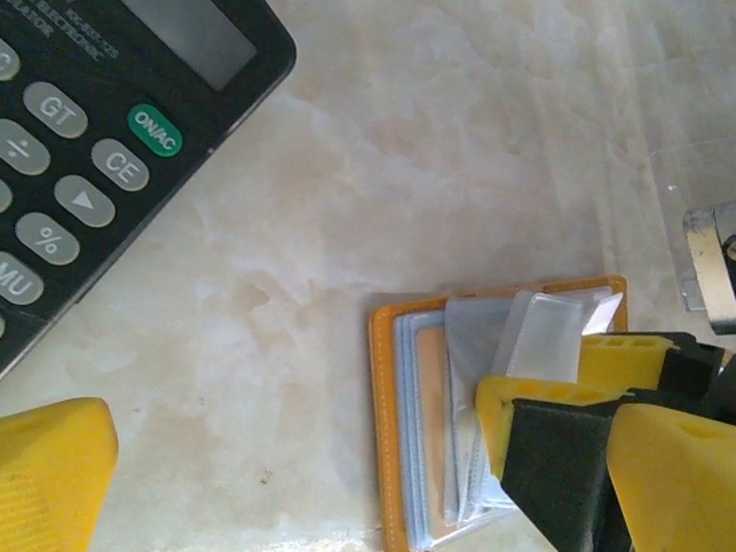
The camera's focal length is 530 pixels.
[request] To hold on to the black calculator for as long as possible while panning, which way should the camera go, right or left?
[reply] Left
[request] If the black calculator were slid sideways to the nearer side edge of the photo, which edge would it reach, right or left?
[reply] Left
